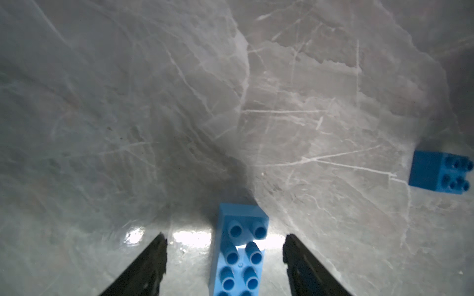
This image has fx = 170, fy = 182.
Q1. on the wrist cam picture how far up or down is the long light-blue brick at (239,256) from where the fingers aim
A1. 0.015 m down

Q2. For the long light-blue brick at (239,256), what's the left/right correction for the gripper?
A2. 0.006 m right

